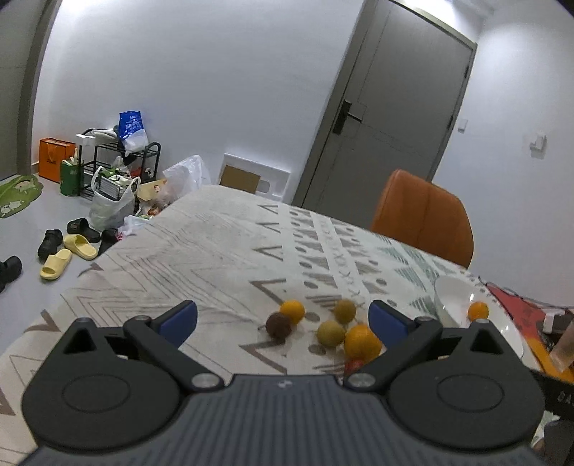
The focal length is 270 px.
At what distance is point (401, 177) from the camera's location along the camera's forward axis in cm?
79.6

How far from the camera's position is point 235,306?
9.90 inches

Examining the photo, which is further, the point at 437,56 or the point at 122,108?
the point at 122,108

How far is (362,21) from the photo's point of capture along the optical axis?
4.111 feet

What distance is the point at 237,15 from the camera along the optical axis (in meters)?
1.26

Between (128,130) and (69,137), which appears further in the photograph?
(69,137)

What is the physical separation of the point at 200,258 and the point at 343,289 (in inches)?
7.18

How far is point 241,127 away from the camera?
161.1cm

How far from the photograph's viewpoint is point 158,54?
1.36m

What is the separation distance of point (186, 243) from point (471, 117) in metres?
1.87

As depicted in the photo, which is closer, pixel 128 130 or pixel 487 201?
pixel 487 201

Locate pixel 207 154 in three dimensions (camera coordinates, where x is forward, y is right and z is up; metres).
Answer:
(1.690, -0.520, 0.574)

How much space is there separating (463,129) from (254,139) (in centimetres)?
143.1

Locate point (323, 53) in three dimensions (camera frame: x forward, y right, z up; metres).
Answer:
(1.380, 0.247, 1.180)

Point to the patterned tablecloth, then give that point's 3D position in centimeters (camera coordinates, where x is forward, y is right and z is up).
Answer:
(215, 244), at (34.3, -9.0, -0.7)

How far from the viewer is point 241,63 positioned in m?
1.42

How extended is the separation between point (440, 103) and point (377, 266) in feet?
5.66

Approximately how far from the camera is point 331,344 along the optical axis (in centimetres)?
24.0
